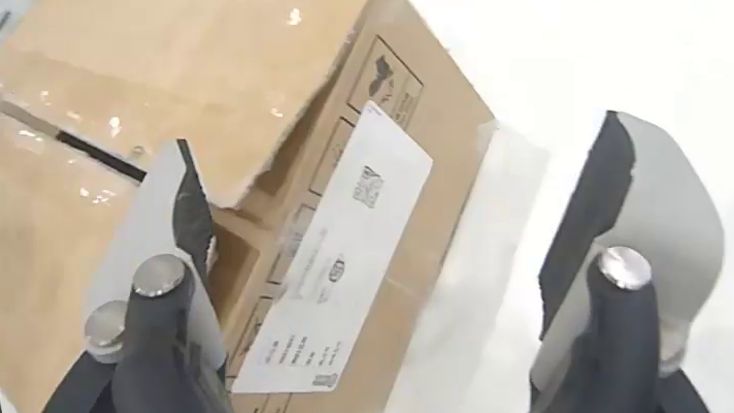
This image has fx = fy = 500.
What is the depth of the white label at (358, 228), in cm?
22.0
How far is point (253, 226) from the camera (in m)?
0.190
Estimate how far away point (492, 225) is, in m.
0.305
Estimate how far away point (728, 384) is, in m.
0.222
